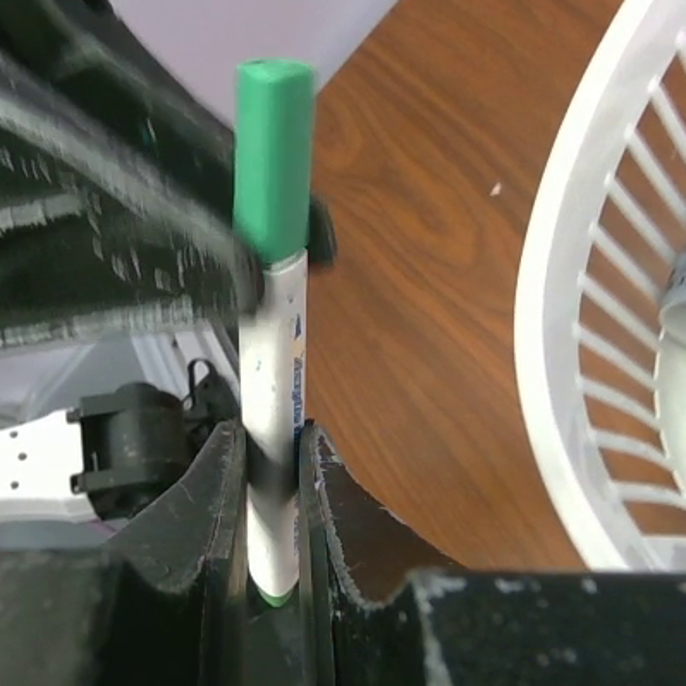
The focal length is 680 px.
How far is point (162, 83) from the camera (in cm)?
13.4
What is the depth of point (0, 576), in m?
0.03
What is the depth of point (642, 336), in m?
0.33
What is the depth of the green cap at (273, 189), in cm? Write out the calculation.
Physical size ≈ 3.1 cm
Endpoints: (272, 262), (276, 61)
Size in the image = sqrt((276 - 272)^2 + (262 - 61)^2) = 201 px
Depth = focal length * physical size / size in the image = 680 * 3.1 / 201 = 10.5 cm
